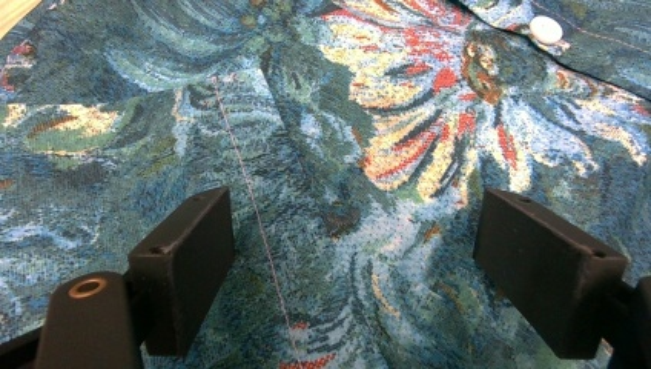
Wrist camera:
- distance from camera to the point at (166,122): 0.121m
- the point at (309,242) depth value: 0.106m
- woven fabric (x, y): (346,152)
- the white button depth value: 0.128m
